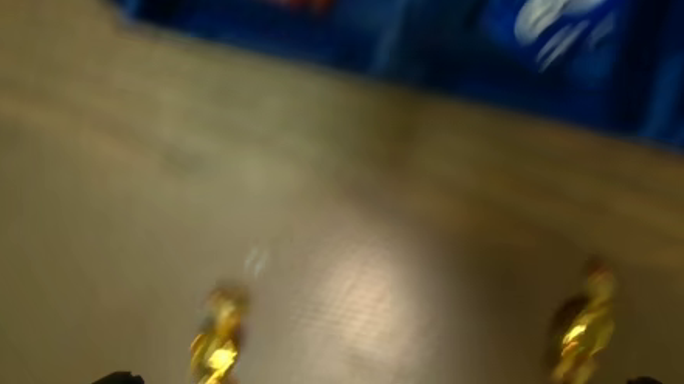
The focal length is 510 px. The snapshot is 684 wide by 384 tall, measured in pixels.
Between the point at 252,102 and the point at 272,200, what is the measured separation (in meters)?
0.04

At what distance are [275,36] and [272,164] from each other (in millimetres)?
59

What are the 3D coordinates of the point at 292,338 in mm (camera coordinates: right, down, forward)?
(-23, 70, 240)

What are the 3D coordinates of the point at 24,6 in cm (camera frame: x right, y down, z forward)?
(-13.4, -7.8, 23.3)

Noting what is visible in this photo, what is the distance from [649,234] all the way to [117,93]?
0.819ft

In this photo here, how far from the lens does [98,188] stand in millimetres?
239

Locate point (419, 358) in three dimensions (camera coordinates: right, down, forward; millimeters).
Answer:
(37, 80, 237)

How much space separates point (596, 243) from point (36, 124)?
25.9 cm

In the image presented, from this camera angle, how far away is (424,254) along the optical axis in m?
0.23

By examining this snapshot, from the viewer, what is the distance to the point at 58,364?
0.25 meters

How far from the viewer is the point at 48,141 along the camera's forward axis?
238 mm

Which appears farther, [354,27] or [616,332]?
[616,332]

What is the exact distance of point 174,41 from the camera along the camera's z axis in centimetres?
23.0

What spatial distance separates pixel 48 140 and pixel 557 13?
0.22m

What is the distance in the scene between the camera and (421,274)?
0.766ft

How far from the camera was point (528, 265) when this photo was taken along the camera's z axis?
0.23m

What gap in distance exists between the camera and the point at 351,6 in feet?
0.68

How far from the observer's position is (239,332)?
0.24m

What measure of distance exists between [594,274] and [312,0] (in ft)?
0.57

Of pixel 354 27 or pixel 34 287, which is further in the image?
pixel 34 287
